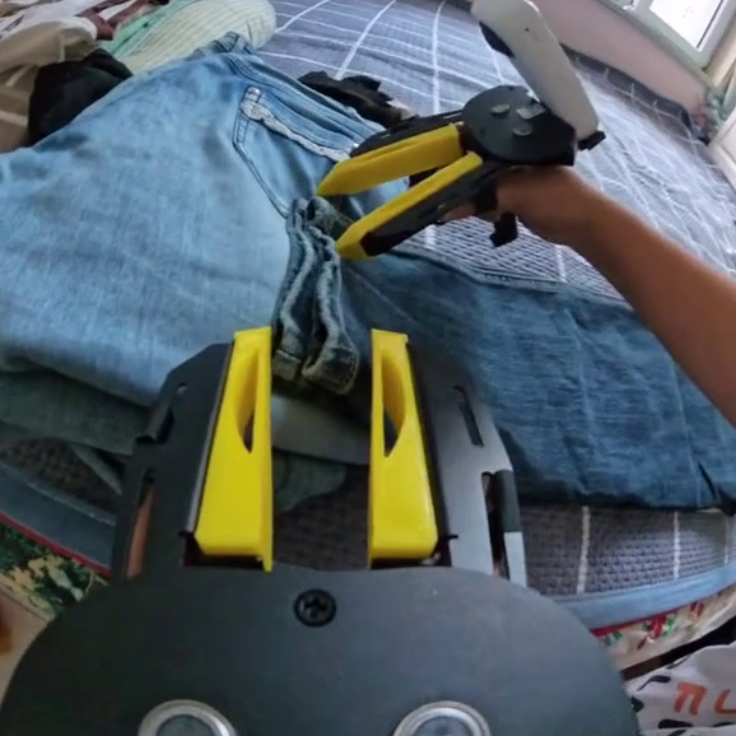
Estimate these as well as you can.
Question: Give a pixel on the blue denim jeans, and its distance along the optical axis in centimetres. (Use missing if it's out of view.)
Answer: (126, 245), 14.4 cm

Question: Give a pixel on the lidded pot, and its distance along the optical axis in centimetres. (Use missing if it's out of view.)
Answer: missing

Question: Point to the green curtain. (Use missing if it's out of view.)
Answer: missing

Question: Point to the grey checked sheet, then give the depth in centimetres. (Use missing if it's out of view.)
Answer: (469, 54), 79.2 cm

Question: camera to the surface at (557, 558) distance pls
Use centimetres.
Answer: 28.3

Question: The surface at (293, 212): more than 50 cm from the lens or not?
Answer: No.

